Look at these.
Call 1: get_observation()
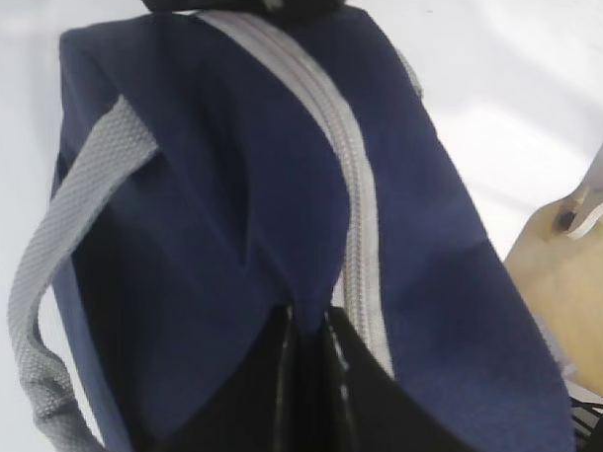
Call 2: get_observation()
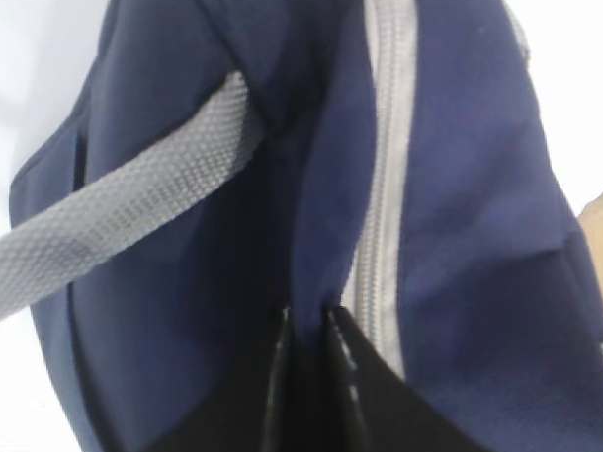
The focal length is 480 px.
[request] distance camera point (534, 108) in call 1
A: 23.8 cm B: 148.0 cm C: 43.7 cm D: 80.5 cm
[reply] C
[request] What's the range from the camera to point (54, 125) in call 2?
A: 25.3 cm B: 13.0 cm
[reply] A
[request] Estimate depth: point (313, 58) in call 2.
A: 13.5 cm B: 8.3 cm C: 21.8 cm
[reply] A
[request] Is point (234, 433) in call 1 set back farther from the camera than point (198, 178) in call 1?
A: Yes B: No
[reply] B
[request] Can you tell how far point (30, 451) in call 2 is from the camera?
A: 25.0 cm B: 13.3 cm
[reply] A
